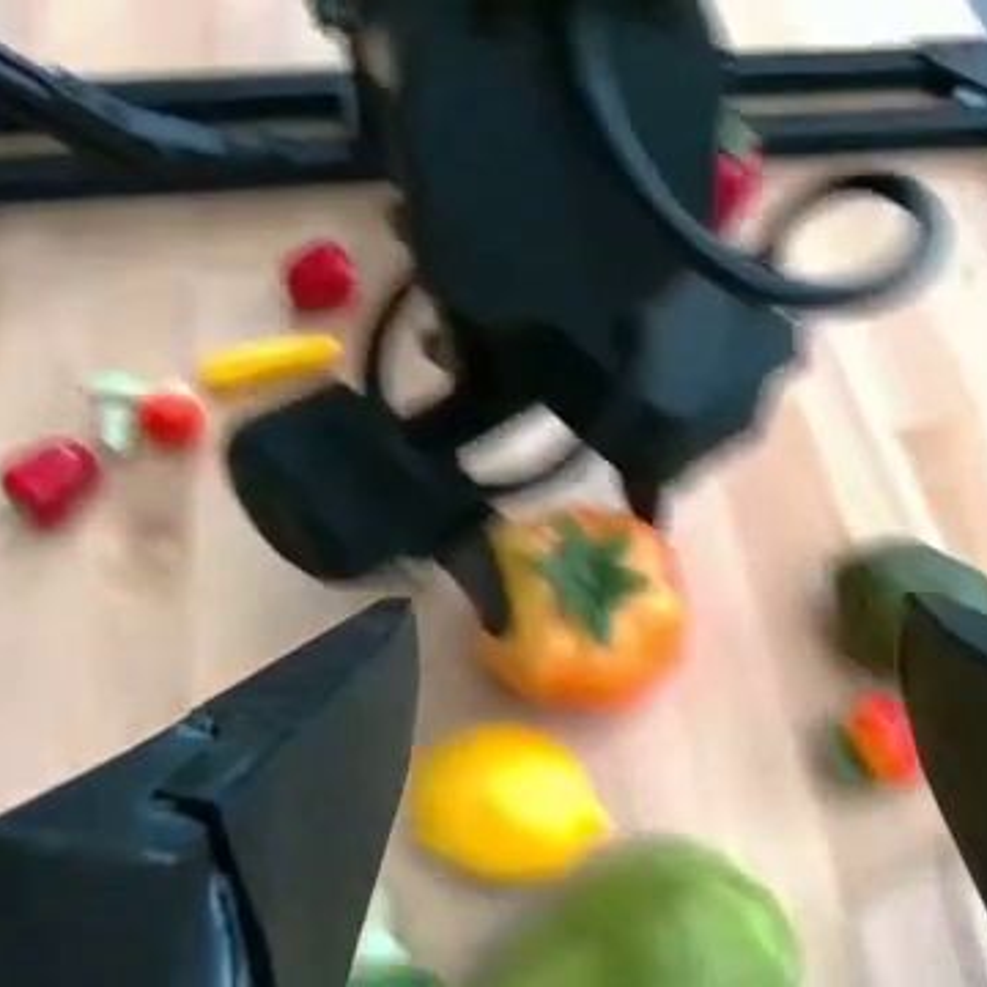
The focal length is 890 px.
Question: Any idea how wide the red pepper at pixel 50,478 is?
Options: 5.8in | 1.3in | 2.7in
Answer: 1.3in

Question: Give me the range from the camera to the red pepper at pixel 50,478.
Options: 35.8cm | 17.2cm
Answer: 35.8cm

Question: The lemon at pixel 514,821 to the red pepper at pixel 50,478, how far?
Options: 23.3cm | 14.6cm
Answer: 23.3cm

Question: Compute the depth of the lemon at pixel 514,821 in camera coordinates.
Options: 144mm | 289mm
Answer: 289mm

